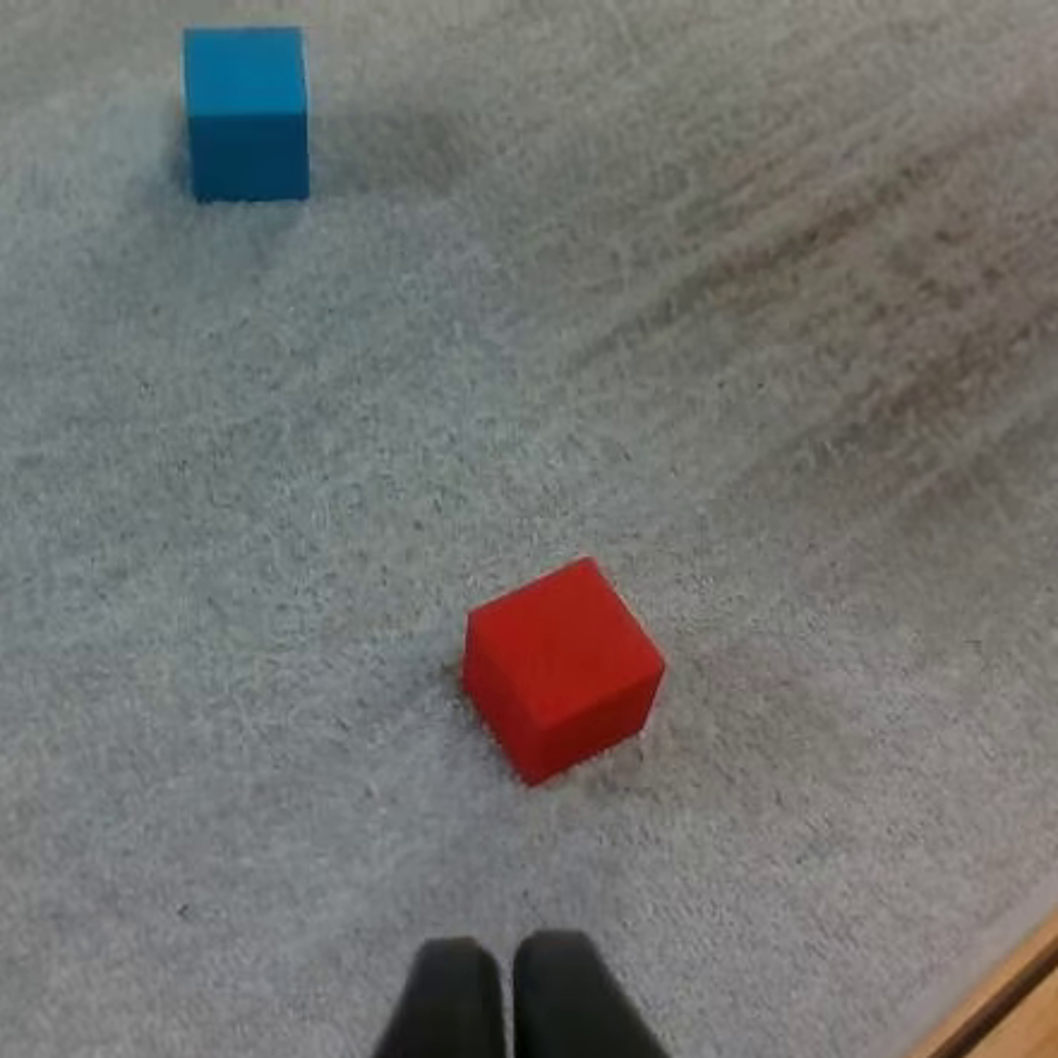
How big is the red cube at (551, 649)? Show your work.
Real size ≈ 5.3 cm
Endpoints: (520, 588), (602, 751)
Apparent size = √((602 - 520)² + (751 - 588)²) = 182 px
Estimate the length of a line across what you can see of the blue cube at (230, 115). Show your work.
Real size ≈ 4.0 cm
Endpoints: (186, 117), (308, 112)
Apparent size = √((308 - 186)² + (117 - 112)²) = 122 px
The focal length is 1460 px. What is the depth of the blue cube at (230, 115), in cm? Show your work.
Distance from the camera = focal length · real size / apparent size = 1460 · 4.0 / 122 = 47.9 cm
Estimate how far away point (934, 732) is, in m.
0.426
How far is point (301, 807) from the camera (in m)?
0.407
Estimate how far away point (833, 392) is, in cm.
48.6
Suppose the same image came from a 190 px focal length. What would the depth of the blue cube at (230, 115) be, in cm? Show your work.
Distance from the camera = focal length · real size / apparent size = 190 · 4.0 / 122 = 6.2 cm
